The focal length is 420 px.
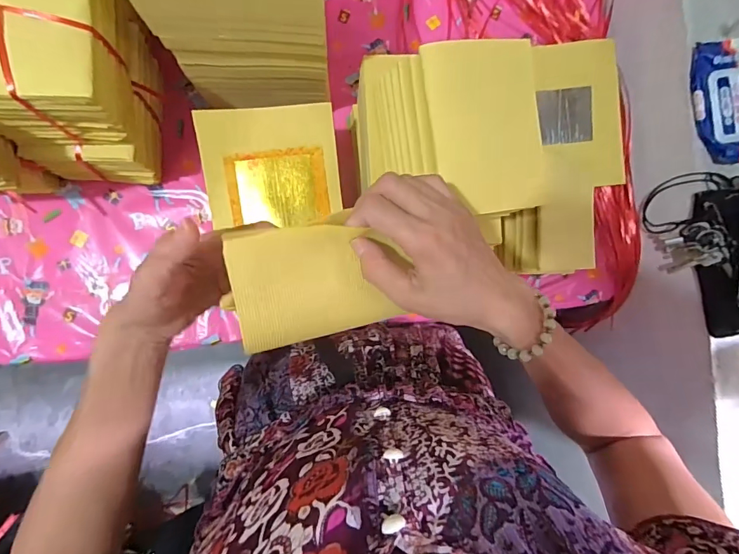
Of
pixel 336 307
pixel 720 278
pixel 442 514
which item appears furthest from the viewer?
pixel 720 278

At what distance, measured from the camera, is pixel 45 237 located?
0.585 m

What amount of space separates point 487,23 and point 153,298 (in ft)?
2.204

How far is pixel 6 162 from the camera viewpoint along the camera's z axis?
0.444 metres

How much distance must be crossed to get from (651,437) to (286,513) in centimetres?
30.3

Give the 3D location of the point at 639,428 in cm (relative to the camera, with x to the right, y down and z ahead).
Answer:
(23.4, 13.0, 36.7)

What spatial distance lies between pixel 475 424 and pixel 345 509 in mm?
129

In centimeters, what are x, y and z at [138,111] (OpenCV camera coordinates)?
(-27.0, -19.5, 49.0)

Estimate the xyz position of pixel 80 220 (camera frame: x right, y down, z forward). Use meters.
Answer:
(-0.401, -0.080, 0.589)

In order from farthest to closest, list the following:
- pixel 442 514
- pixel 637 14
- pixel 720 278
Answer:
pixel 637 14, pixel 720 278, pixel 442 514

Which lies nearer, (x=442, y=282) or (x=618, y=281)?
(x=442, y=282)

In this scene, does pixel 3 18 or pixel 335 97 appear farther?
pixel 335 97

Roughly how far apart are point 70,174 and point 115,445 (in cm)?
38.9

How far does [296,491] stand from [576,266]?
0.536 metres

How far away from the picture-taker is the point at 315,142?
505 millimetres

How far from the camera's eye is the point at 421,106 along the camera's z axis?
1.281 ft

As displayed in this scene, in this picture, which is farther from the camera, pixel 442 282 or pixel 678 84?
pixel 678 84

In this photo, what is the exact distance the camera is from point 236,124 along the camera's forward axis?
0.483 metres

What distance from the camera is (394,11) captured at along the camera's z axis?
0.646 m

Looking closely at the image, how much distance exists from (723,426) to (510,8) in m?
0.716

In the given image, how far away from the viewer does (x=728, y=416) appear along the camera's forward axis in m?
0.601

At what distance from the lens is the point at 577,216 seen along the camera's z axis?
0.617 metres

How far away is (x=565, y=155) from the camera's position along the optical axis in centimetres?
61.3
